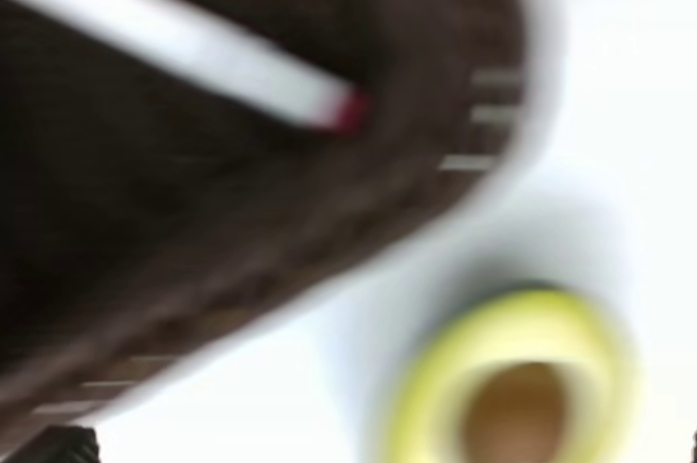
Suppose the planner flips the frame vertically. Which side, left or right, holds the marker at [134, 17]? Answer: Left.
Would nudging the marker at [134, 17] a little to the left in the camera's view make the gap between the marker at [134, 17] and the gripper smaller or larger? Answer: Larger.
